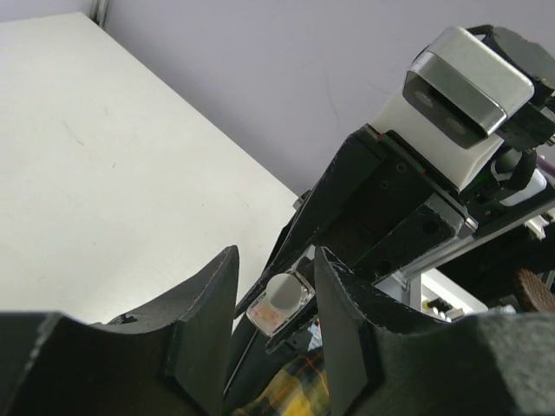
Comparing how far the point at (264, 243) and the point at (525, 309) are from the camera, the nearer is the point at (264, 243).
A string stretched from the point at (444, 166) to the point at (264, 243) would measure 555 mm.
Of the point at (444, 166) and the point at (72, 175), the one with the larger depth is the point at (72, 175).
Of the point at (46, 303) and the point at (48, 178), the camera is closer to the point at (46, 303).
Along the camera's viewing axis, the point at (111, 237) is 537 mm out.
